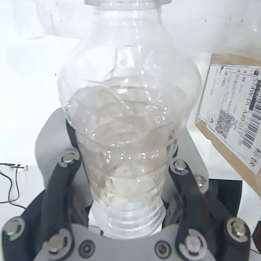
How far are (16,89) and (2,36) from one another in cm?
7.2

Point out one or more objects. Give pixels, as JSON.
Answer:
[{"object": "clear plastic bottle", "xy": [125, 104]}]

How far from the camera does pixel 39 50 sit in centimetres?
23.0

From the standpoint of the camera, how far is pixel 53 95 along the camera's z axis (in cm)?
25.5

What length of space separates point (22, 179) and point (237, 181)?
3.670 feet

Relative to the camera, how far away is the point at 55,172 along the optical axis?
87mm

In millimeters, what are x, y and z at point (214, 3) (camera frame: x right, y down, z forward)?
(106, -159, 212)

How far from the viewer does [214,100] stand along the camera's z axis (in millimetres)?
217

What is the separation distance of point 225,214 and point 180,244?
32 mm

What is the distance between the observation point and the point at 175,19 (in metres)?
0.219

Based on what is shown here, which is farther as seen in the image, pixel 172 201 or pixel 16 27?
pixel 16 27

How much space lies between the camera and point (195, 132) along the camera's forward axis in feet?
0.938

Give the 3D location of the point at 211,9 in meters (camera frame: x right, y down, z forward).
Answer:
(0.103, -0.153, 0.215)

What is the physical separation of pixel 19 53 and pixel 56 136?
0.651ft

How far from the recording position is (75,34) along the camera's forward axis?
224 millimetres

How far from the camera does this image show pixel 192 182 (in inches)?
3.33

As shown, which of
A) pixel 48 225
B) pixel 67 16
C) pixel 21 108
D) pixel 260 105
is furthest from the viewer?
pixel 21 108

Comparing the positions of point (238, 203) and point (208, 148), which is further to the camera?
point (238, 203)
